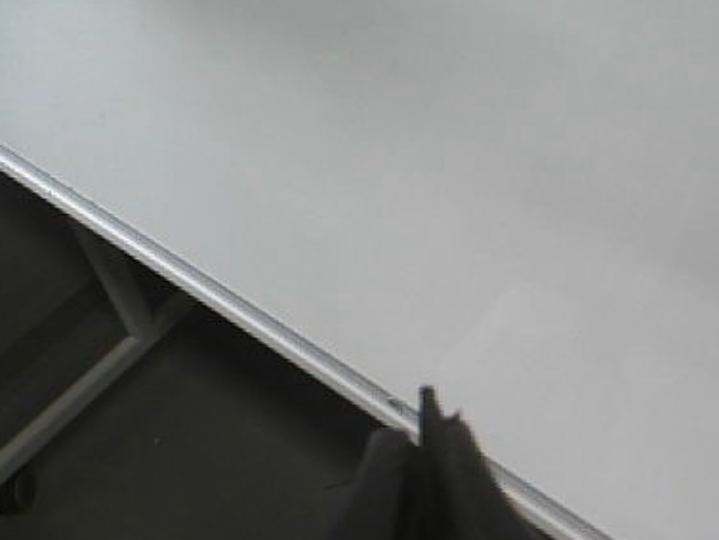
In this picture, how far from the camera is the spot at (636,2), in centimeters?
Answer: Approx. 37 cm.
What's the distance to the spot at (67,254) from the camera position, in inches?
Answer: Approx. 51 in.
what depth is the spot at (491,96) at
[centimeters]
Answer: Approx. 42 cm.
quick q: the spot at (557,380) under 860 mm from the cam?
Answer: Yes.
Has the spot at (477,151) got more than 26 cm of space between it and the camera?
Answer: Yes.
